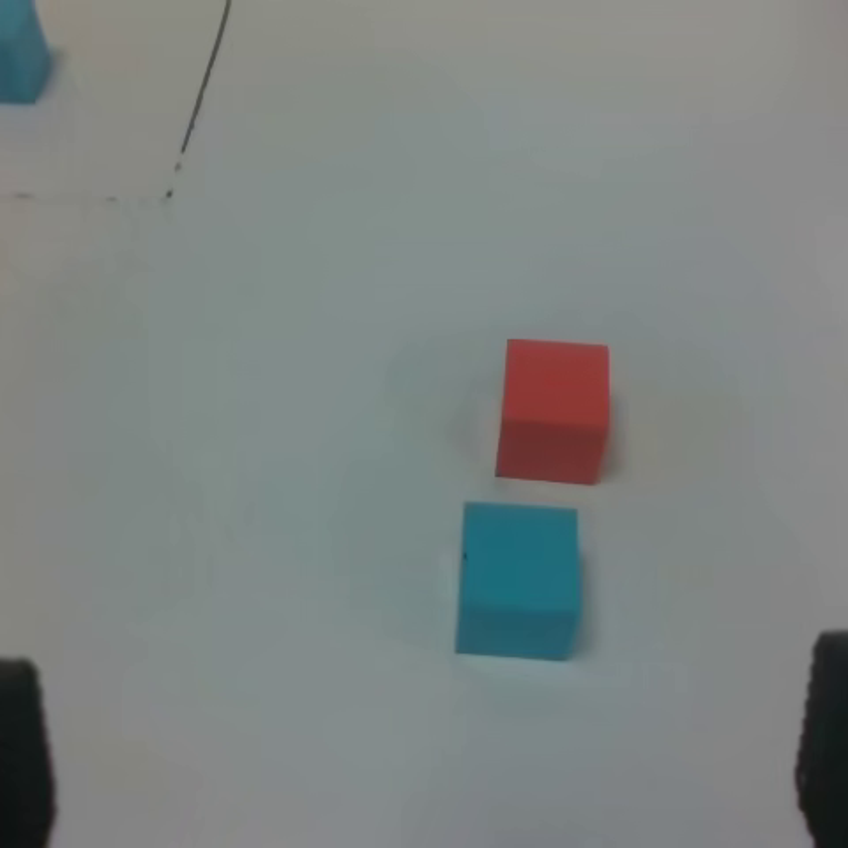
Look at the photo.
Which direction, left or right, aligns the end effector with the blue block at 516,580?
1. left 2. right
-> 2. right
Which way is the red block at 552,412 from the fingertips, left or right, and how far?
1. 6.2 cm to the right 2. 6.2 cm to the left
-> 1. 6.2 cm to the right
if the hand moves 9.8 cm straight ahead, does it still fall short of the blue block at 516,580
1. No 2. Yes
-> 2. Yes
Please estimate how far the red block at 552,412 lies ahead of the gripper tips along its pointing axis.
1. 25.9 cm 2. 53.5 cm
-> 1. 25.9 cm
